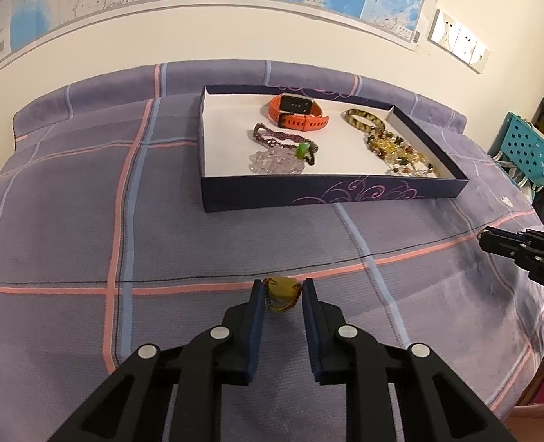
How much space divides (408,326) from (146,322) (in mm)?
161

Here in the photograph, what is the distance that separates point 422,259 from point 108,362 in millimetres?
231

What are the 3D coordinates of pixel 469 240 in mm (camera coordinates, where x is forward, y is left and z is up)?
(194, -212, -20)

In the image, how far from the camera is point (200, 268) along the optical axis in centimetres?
13.9

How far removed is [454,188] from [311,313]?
250 mm

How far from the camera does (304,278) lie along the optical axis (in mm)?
146

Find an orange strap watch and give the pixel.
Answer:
[298,111]

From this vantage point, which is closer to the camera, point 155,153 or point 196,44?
point 155,153

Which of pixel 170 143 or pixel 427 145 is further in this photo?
pixel 427 145

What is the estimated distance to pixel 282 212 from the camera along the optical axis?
17.9 cm

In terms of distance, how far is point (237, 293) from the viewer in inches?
5.24

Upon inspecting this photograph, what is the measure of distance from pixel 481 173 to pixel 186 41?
55.1 cm

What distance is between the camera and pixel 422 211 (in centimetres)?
20.8

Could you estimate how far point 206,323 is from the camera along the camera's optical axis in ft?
0.388

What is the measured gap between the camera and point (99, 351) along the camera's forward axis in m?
0.093

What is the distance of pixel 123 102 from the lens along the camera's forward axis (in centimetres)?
28.6

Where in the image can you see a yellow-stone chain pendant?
(281, 291)

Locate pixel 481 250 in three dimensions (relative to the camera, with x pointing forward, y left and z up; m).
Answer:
(0.188, -0.229, -0.031)

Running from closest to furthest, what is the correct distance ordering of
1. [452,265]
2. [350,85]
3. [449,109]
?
[452,265] < [350,85] < [449,109]
